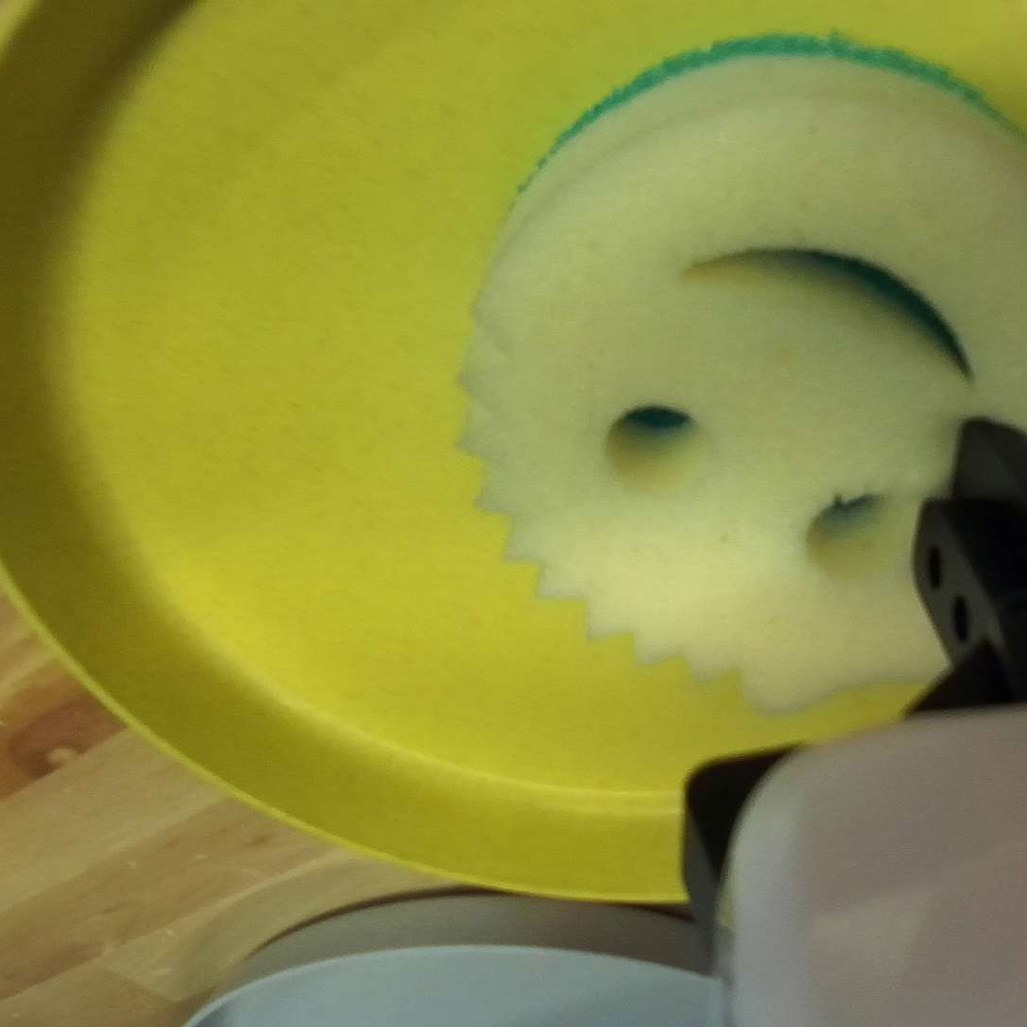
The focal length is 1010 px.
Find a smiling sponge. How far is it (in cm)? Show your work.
Position in the image: (774, 341)
Edges: (598, 636), (948, 93)
Size in pixels = sqrt((948 - 598)^2 + (636 - 93)^2) = 646 px
Physical size: about 10.0 cm
Depth = focal length * physical size / size in pixels = 1010 * 10.0 / 646 = 15.6 cm
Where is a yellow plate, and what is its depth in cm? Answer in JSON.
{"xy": [184, 437], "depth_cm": 20.1}
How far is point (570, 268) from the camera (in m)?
0.140
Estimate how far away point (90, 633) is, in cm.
20.7
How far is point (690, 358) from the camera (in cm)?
14.6
